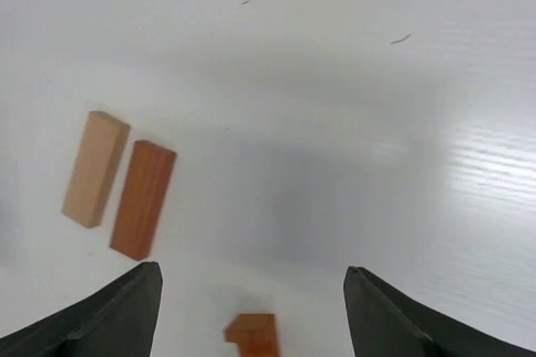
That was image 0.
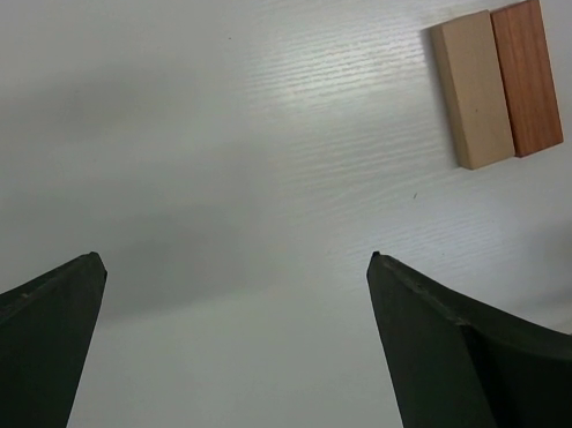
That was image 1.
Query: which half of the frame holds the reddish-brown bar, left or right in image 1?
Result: right
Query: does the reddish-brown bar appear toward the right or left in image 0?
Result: left
